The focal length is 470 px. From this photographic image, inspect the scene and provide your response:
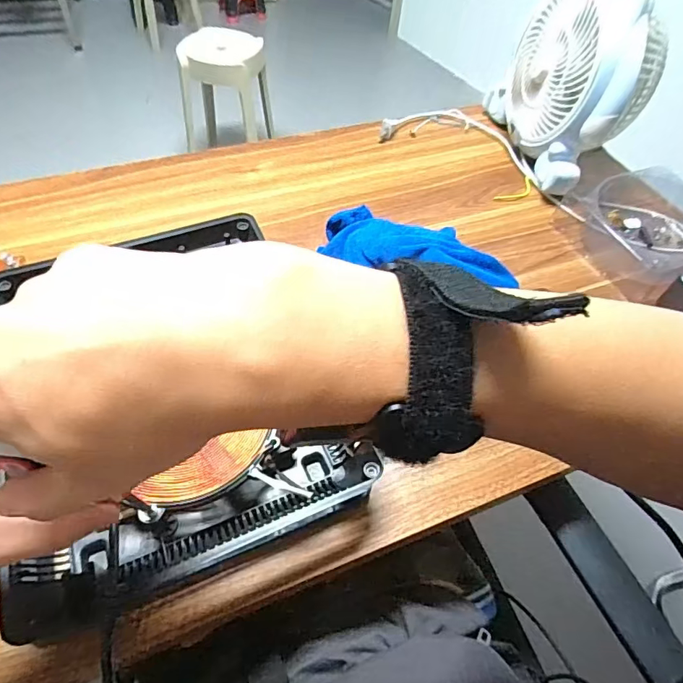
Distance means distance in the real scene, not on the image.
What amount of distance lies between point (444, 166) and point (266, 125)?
135.8 centimetres

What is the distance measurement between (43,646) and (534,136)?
80.9 centimetres

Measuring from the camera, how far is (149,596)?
33.7 centimetres

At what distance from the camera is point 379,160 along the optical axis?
725mm

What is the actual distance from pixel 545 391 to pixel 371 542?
0.953ft

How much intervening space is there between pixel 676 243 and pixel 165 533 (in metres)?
0.72

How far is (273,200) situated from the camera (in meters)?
0.65

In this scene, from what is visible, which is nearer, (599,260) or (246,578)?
(246,578)

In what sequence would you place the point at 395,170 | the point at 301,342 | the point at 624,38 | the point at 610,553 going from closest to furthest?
the point at 301,342
the point at 610,553
the point at 624,38
the point at 395,170

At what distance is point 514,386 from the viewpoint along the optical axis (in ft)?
0.48

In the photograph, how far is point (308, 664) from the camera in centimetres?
38.7

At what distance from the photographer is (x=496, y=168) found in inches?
28.99

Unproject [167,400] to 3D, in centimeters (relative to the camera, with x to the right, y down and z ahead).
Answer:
(-4.9, 1.7, 13.3)

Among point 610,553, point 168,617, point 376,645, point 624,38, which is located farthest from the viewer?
point 624,38

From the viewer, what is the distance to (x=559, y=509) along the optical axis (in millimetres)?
507

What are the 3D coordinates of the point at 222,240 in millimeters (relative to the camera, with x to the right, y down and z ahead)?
(-133, -112, 527)

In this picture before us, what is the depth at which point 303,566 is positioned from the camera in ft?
1.25

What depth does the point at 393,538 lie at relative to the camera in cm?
39.4

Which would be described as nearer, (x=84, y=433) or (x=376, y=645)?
(x=84, y=433)

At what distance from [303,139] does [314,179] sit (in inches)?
4.27

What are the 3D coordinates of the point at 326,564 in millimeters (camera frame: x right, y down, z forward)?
(-13, 181, 384)

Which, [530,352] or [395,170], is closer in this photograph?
[530,352]

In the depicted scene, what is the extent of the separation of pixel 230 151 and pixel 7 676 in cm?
64.8
